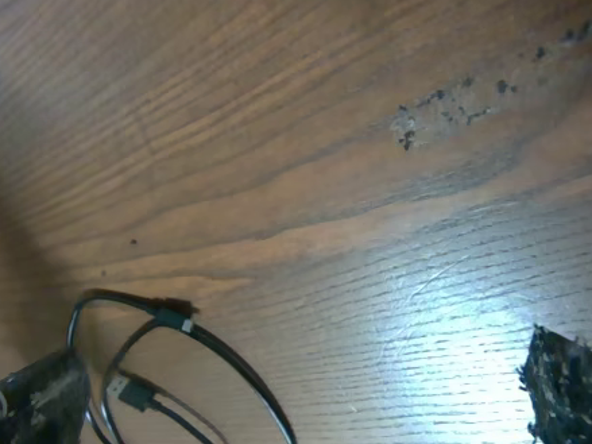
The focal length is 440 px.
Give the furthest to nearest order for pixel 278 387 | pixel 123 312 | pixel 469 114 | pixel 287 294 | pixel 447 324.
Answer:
1. pixel 123 312
2. pixel 278 387
3. pixel 287 294
4. pixel 447 324
5. pixel 469 114

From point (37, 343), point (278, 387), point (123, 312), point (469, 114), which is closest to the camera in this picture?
point (469, 114)

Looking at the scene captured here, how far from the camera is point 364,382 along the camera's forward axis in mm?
221

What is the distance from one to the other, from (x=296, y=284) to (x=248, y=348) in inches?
2.22

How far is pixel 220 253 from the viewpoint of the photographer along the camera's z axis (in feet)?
0.786

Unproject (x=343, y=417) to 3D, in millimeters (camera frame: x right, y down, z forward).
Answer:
(25, 105, 234)

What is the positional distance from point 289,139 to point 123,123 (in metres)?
0.105

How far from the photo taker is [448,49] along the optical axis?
0.163m

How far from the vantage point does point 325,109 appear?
191 mm

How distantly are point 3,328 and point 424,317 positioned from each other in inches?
14.16

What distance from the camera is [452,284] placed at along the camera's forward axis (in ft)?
0.613

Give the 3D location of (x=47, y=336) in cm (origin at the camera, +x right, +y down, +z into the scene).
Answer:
(-19.7, 9.1, 34.4)

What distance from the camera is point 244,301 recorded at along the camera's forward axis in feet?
0.794

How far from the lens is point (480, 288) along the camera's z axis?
0.597 ft

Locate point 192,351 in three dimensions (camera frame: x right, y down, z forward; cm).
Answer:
(-6.5, 8.1, 27.3)

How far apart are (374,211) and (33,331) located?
308mm

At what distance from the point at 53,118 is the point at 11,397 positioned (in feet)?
0.795

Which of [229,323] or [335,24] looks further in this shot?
[229,323]

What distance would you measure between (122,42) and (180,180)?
7.8cm

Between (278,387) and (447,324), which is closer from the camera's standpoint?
(447,324)

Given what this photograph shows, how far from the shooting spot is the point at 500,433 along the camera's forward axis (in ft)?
0.643

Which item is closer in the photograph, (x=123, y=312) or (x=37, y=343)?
(x=123, y=312)

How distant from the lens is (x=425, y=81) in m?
0.170
